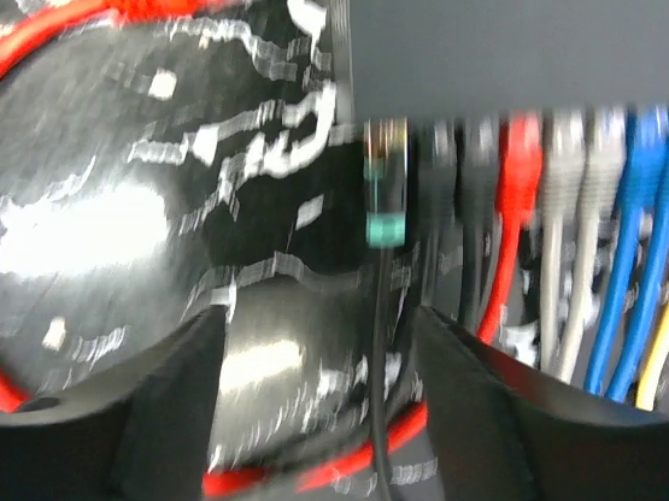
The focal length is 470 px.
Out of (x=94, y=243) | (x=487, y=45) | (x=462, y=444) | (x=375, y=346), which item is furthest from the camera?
(x=375, y=346)

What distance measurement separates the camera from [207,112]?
14.3 centimetres

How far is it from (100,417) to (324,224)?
0.104m

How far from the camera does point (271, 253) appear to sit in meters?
0.160

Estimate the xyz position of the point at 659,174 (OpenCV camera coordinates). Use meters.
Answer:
(0.104, -0.025, 0.152)

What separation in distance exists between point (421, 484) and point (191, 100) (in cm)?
17.9

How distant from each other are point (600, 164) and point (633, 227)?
0.030m

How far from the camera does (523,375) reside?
90 mm

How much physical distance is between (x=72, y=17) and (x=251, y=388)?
131 mm

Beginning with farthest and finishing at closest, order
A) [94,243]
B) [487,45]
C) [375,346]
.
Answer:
1. [375,346]
2. [94,243]
3. [487,45]

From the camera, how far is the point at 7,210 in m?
0.141

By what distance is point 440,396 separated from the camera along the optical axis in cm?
11.9

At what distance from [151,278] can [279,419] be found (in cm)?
7.3

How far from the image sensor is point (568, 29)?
0.129 metres

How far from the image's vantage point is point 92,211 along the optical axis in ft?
0.479

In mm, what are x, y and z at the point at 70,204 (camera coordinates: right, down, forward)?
(-82, -14, 144)

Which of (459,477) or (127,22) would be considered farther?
(127,22)

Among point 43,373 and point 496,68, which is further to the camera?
point 43,373

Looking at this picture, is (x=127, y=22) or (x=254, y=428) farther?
(x=254, y=428)

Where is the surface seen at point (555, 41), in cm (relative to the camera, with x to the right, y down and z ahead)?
(6.0, -5.7, 12.9)

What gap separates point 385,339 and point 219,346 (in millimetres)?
65

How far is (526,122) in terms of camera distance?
0.447 ft

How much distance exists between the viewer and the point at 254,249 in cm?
15.9
